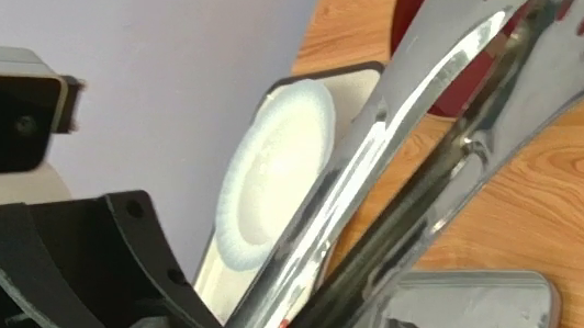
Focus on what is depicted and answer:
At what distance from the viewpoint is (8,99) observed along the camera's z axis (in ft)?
0.823

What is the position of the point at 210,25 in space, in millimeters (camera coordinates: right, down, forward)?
(-102, -170, 906)

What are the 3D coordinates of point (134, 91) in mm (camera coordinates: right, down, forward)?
(-188, -85, 859)

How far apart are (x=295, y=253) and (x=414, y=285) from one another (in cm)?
38.6

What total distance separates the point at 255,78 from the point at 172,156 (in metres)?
0.151

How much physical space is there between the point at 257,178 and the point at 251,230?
0.220ft

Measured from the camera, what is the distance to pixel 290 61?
96.1cm

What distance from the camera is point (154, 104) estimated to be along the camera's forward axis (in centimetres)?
87.2

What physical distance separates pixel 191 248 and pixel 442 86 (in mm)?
767

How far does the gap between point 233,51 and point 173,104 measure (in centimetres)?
10.7

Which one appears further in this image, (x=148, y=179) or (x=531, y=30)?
(x=148, y=179)

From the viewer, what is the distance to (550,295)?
425 millimetres

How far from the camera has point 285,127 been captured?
30.58 inches

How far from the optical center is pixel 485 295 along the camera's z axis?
1.565 ft

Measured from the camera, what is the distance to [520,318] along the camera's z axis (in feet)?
1.455

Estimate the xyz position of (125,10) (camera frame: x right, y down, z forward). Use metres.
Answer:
(-0.195, -0.178, 0.852)

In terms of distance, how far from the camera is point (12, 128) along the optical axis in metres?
0.258

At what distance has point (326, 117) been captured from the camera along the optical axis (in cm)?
68.0

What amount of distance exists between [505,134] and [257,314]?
0.258 feet
